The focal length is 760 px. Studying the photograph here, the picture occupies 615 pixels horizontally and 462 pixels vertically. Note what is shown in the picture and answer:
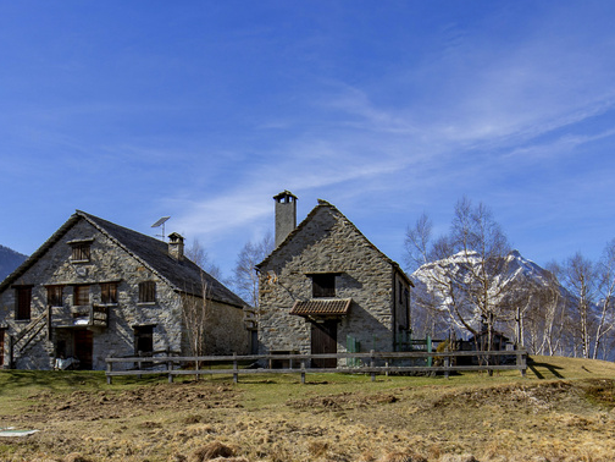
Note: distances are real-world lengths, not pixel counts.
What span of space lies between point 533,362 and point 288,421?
1658 centimetres

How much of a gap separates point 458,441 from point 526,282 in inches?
1432

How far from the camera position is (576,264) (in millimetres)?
58106

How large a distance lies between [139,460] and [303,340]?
20532mm

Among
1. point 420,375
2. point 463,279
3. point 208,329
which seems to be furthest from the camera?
point 463,279

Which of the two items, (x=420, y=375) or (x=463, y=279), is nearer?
(x=420, y=375)

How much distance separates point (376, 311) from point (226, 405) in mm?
14217

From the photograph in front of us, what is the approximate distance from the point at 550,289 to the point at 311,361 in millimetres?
27300

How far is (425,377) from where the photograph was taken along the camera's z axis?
111 ft

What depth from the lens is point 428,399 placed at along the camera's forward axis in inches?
1089

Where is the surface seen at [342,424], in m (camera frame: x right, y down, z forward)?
(1.19, 6.73, 25.57)

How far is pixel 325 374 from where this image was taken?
115 ft

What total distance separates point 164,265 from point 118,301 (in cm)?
355

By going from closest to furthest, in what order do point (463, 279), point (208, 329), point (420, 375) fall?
point (420, 375) < point (208, 329) < point (463, 279)

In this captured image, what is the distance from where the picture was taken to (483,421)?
2524cm

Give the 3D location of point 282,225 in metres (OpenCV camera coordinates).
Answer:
(-1.47, -0.04, 45.43)

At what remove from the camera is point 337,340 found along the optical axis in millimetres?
42310

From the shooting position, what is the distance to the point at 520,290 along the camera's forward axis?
58014mm

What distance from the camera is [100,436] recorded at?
25.0m

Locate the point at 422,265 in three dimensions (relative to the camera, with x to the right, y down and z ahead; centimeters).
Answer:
(835, 283, 5562)

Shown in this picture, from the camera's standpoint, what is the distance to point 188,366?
39.7 metres
